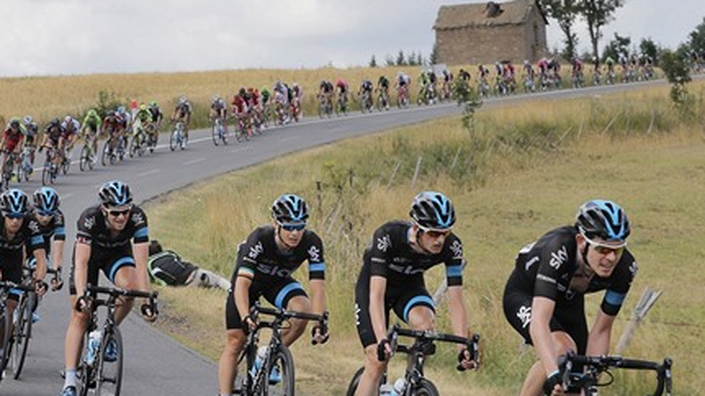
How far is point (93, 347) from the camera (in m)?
10.852
